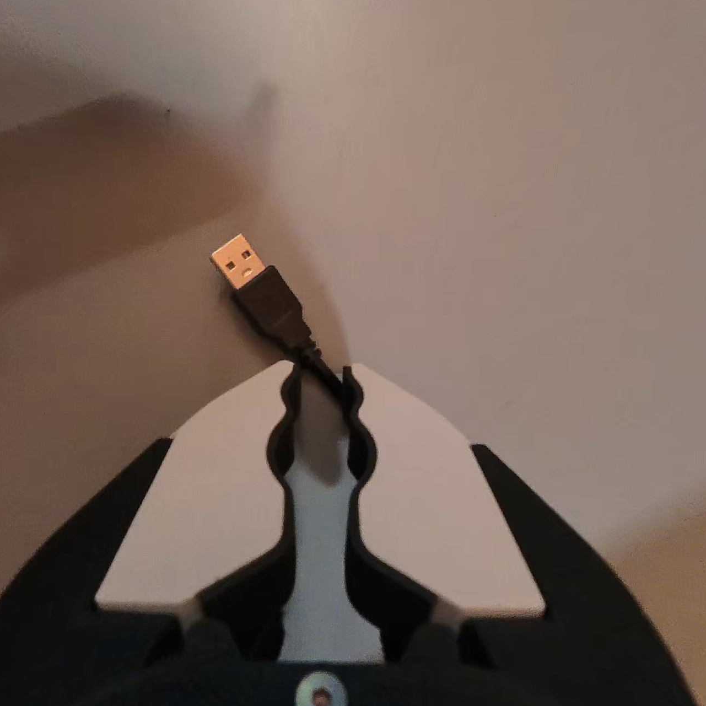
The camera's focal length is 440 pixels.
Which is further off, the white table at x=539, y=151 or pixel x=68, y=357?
the white table at x=539, y=151

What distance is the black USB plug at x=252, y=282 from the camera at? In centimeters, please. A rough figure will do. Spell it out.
fourteen centimetres

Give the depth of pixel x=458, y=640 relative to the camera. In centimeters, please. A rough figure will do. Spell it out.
six centimetres

